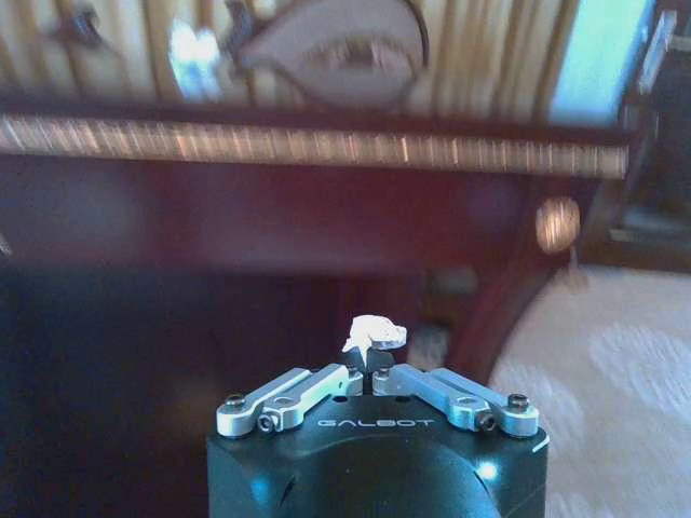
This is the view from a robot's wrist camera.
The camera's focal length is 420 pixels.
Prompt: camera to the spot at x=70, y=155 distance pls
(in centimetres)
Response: 35.2 centimetres

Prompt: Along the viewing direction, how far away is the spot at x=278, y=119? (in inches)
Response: 14.3 inches

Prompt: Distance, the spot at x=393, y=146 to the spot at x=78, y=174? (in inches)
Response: 10.9 inches

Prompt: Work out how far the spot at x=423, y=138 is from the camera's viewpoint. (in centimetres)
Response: 38.3 centimetres

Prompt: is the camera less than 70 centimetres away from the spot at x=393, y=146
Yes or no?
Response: yes

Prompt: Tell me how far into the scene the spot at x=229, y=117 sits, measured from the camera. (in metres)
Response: 0.356 metres

